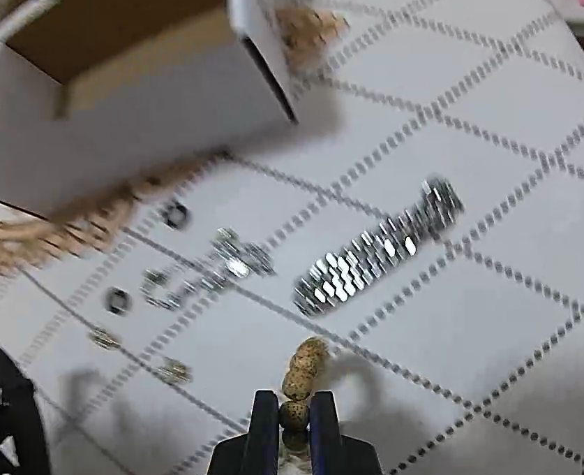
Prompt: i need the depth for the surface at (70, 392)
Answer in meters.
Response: It's 0.224 m away.

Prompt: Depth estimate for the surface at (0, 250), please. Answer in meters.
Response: It's 0.280 m away.

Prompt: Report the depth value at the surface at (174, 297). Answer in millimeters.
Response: About 218 mm.

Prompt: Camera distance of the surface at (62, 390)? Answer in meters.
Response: The surface at (62, 390) sits about 0.227 m away.

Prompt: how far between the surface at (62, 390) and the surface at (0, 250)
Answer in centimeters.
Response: Close to 13.3 cm.

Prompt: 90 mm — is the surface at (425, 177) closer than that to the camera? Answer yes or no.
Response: No

